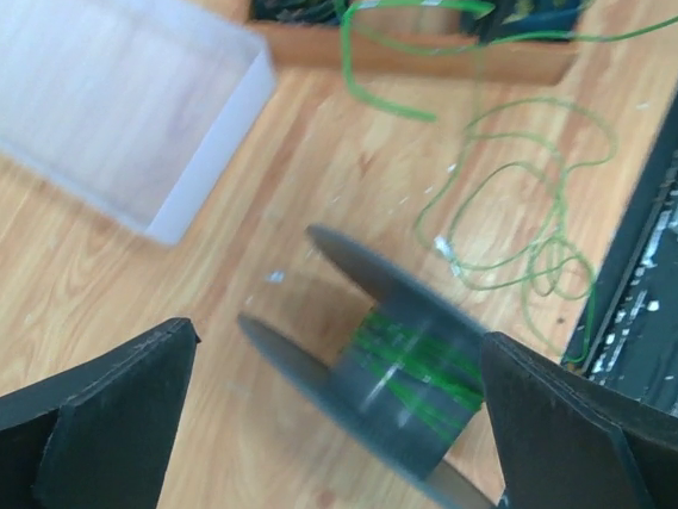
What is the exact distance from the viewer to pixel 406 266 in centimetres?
40.8

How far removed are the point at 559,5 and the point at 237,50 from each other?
0.25 meters

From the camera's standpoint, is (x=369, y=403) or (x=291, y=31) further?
(x=291, y=31)

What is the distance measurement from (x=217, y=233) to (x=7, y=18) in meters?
0.28

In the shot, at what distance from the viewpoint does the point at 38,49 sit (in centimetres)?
46.0

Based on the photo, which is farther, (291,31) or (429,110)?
(429,110)

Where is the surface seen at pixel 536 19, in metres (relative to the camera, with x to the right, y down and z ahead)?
(0.142, -0.169, 0.374)

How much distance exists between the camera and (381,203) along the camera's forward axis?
41.9cm

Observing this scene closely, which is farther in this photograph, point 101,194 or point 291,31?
point 101,194

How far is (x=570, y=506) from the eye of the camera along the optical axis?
0.09m

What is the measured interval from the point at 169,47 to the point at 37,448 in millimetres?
448

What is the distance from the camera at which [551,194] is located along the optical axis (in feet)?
1.35

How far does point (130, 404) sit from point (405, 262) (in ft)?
1.05

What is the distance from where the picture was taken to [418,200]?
0.42 meters

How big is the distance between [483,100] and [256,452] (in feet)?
1.10

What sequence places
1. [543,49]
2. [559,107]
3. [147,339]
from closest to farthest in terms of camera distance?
1. [147,339]
2. [543,49]
3. [559,107]

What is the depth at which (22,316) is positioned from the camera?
41.7 centimetres

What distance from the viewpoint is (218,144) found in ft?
1.31

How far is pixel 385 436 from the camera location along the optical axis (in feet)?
0.81

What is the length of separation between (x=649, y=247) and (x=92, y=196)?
0.45m

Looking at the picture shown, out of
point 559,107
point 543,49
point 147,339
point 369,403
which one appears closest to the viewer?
point 147,339

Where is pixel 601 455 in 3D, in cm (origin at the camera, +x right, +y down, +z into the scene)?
(4.1, 3.1, 7.8)

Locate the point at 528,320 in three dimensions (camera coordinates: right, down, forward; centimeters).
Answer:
(14.6, 5.1, 39.5)
